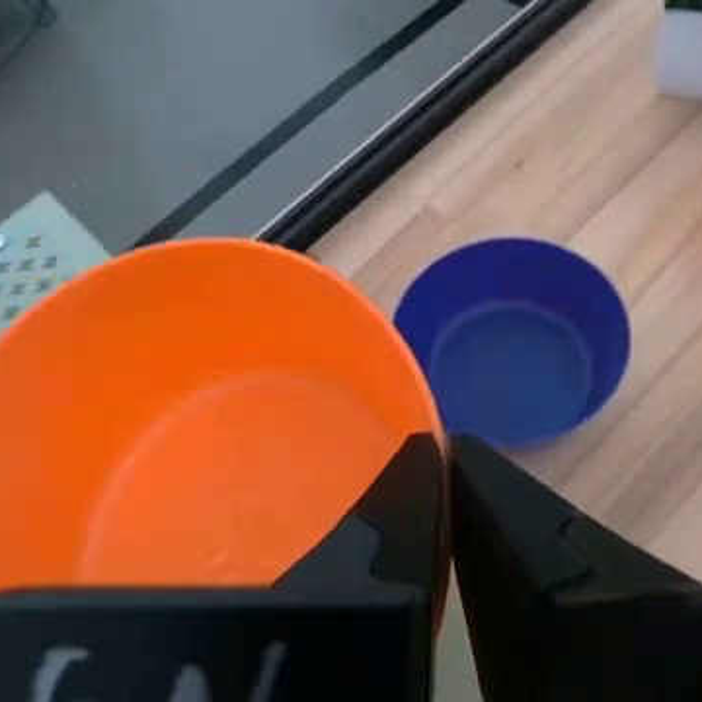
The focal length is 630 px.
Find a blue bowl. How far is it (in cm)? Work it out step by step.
Location: (511, 312)
Edges: (475, 244), (567, 431)
Size in pixels = √((567 - 475)² + (431 - 244)²) = 208 px
Actual size ≈ 11.4 cm
Distance = focal length · actual size / size in pixels = 630 · 11.4 / 208 = 34.5 cm
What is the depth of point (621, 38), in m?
0.471
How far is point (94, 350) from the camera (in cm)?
14.8
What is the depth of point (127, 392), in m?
0.157
